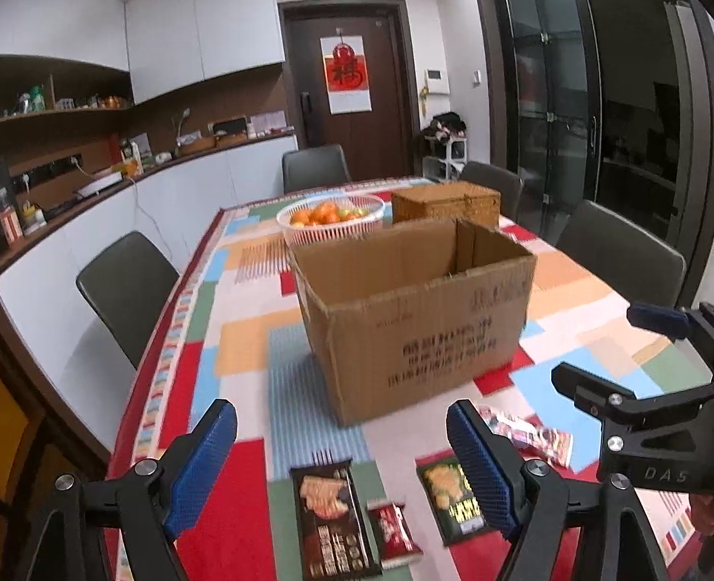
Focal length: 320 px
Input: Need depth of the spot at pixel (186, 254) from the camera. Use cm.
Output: Estimated at 197.6 cm.
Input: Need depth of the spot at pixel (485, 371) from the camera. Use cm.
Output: Estimated at 35.5 cm.
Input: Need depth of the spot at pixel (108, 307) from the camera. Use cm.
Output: Estimated at 65.0 cm.
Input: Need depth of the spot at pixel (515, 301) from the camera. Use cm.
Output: Estimated at 30.8 cm.
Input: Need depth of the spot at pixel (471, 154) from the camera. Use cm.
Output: Estimated at 215.9 cm.
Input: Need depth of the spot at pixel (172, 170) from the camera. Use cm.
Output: Estimated at 175.0 cm.
